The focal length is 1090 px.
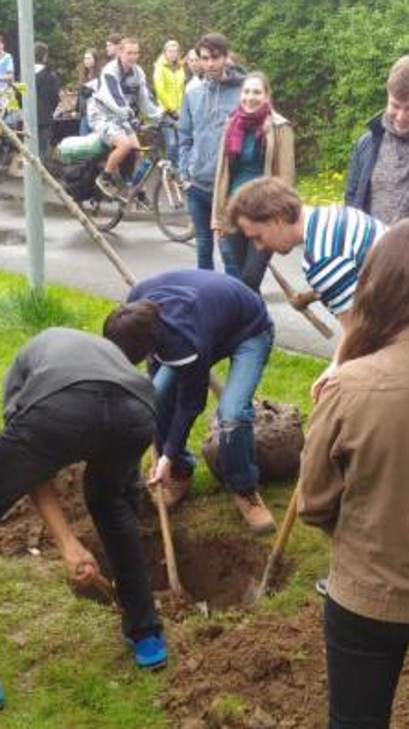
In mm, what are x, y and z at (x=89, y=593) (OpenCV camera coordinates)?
(-508, 1008, 4799)

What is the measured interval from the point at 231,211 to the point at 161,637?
180 cm

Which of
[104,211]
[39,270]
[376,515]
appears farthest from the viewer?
[104,211]

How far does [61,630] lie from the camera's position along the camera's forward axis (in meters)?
4.60

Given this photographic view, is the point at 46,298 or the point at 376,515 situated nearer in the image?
the point at 376,515

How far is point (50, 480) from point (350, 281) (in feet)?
5.10

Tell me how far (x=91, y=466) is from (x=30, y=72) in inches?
180

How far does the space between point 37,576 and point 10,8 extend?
1771 centimetres

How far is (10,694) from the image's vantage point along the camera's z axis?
4141mm

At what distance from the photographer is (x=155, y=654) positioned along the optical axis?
170 inches

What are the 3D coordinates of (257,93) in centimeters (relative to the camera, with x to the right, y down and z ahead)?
(33, -170, 692)

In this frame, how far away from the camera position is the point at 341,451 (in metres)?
2.52

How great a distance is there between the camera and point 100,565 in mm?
5342

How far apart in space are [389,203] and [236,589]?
215cm

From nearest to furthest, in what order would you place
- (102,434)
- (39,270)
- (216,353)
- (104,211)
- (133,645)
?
(102,434) < (133,645) < (216,353) < (39,270) < (104,211)

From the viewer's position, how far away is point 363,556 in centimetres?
258

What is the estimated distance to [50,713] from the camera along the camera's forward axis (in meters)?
4.05

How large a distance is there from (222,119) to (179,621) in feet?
13.9

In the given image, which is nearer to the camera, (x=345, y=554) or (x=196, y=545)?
(x=345, y=554)

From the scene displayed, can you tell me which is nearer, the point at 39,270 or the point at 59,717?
the point at 59,717

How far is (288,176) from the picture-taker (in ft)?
22.8

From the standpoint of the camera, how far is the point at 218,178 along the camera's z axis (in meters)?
7.28

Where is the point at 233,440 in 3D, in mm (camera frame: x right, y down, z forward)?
(142, 377, 5452)
